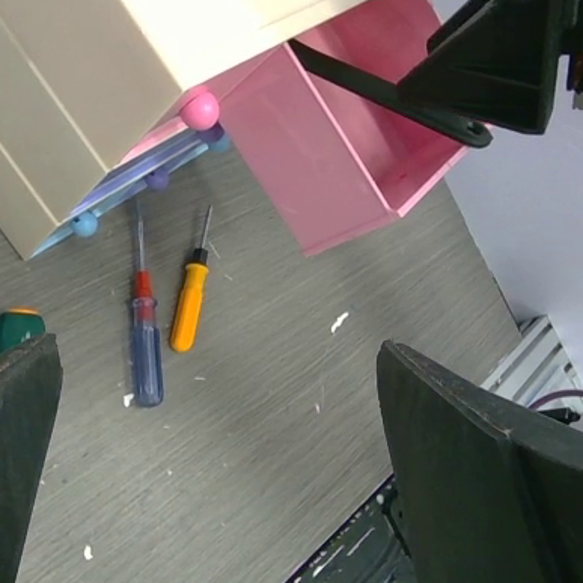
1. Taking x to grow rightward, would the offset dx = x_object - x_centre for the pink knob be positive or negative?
negative
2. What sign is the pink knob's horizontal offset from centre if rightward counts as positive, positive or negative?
negative
